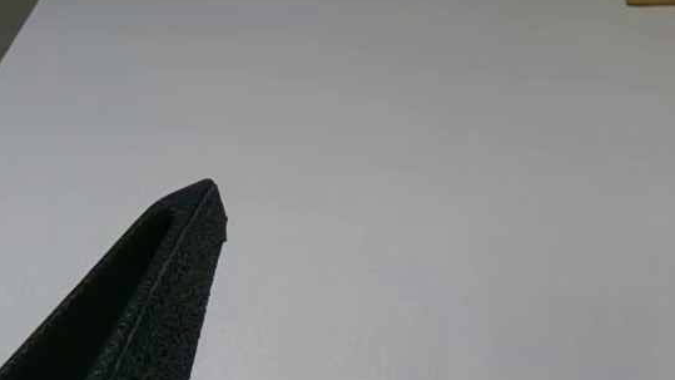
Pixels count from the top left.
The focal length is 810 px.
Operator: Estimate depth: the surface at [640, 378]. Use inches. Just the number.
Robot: 12.2
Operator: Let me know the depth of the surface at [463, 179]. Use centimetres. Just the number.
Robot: 40.2
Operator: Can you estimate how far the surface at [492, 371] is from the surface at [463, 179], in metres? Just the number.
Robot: 0.111
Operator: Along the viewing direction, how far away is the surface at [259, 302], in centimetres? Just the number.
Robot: 36.9
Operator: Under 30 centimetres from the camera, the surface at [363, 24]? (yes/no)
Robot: No
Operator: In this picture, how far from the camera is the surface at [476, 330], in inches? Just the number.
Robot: 13.3
